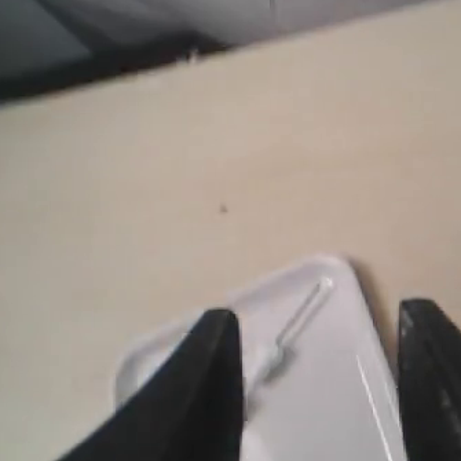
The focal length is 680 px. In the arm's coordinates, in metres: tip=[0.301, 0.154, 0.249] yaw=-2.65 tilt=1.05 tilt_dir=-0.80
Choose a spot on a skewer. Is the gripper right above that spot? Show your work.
Skewer: at (303, 311)
Going straight down, the gripper lands: below the picture
Gap right in the picture ≈ -0.132 m
Gap up in the picture ≈ 0.149 m
Picture right, in the arm's axes = (cos(yaw), sin(yaw)) = (cos(-2.65), sin(-2.65)) = (-0.882, -0.472)
Picture up, in the arm's axes = (-sin(yaw), cos(yaw)) = (0.472, -0.882)
Move = gap right × picture right + gap up × picture up = -0.132 × (-0.882, -0.472) + 0.149 × (0.472, -0.882) = (0.187, -0.069) m
Goal = tip + move = (0.301, 0.154) + (0.187, -0.069) = (0.488, 0.085) m
Length of the move = √(0.187² + (-0.069)²) = 0.199 m
Lined up (within 0.02 m)? 0.199 ≥ 0.02, so no
